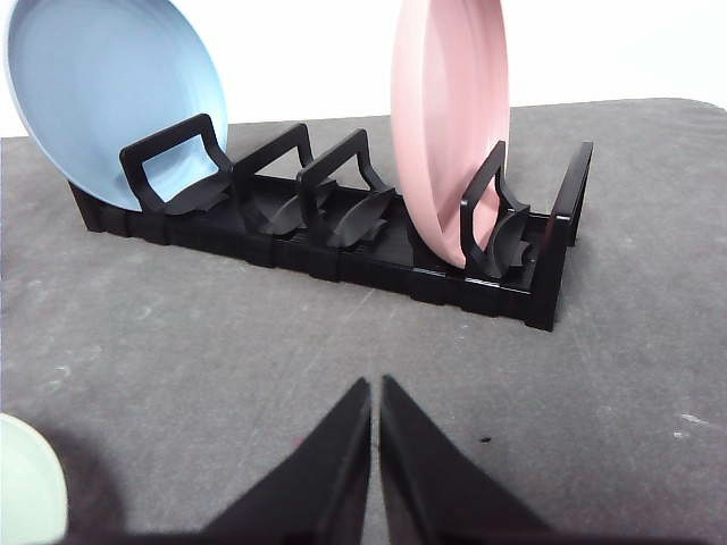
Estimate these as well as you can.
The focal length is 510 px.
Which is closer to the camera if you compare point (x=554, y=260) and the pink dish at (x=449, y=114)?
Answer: point (x=554, y=260)
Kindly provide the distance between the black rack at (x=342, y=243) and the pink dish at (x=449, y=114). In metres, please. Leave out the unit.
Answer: 0.119
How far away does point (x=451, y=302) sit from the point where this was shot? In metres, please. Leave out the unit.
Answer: 0.340
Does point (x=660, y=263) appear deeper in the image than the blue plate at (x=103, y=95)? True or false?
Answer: false
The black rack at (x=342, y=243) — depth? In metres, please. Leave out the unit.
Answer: 0.375
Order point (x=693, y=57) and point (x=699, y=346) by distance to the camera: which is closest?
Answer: point (x=699, y=346)
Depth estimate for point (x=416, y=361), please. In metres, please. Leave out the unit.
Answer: 0.301
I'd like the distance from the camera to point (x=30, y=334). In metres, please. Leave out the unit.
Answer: 0.343
